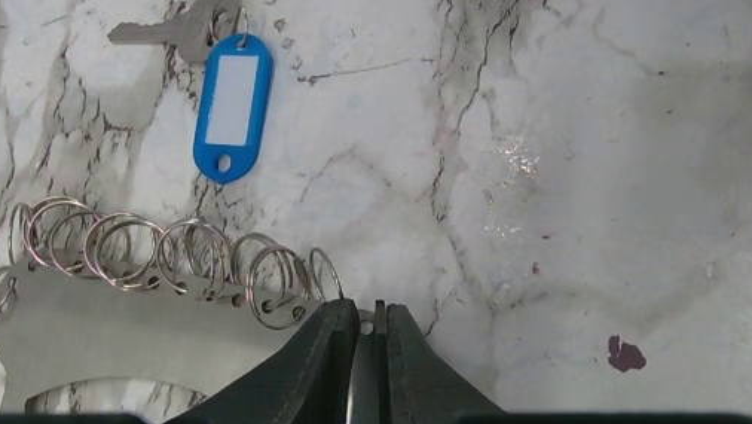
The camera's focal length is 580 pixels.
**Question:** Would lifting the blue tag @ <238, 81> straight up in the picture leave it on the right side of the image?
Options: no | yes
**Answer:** no

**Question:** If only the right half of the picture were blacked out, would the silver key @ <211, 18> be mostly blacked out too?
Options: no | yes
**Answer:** no

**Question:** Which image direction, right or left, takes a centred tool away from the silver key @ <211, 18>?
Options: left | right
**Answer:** right

